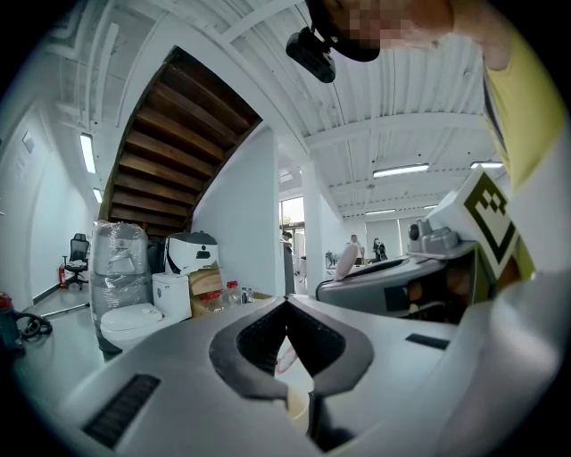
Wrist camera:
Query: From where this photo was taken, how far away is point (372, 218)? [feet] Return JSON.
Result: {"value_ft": 16.3}
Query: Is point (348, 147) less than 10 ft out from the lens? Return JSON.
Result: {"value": true}
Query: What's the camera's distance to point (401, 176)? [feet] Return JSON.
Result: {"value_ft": 8.6}
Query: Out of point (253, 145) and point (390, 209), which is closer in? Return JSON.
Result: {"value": "point (253, 145)"}
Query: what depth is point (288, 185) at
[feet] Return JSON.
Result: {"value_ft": 15.6}
